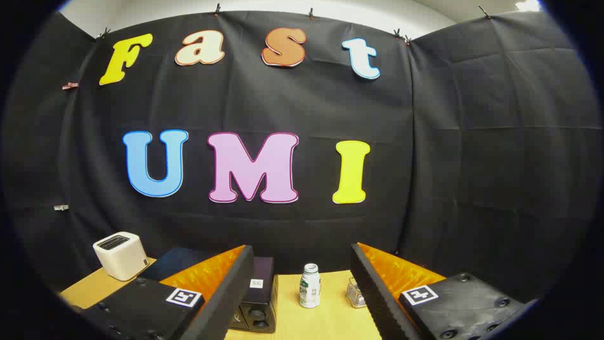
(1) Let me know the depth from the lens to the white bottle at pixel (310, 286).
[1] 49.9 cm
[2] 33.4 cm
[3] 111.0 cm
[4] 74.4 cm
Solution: [1]
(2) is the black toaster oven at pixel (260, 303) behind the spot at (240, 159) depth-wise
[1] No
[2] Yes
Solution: [1]
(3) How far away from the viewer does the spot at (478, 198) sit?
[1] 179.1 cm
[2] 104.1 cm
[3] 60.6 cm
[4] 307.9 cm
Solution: [3]
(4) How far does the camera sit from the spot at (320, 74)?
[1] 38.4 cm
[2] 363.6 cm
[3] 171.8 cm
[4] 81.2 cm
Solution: [4]
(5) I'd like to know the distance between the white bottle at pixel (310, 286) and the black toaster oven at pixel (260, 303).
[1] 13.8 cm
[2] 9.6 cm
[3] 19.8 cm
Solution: [3]
